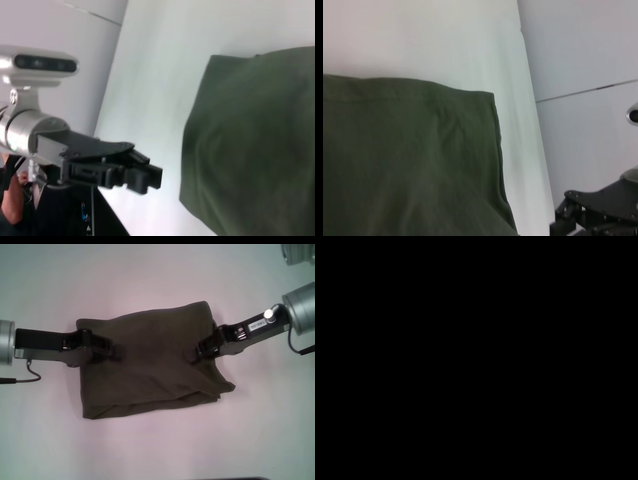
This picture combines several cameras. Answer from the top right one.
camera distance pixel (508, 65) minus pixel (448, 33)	0.242 m.
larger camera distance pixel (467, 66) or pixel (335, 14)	Pixel (467, 66).
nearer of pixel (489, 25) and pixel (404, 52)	Pixel (404, 52).
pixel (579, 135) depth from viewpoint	0.798 m.
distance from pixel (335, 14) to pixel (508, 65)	0.454 m.
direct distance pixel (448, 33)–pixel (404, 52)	0.118 m.
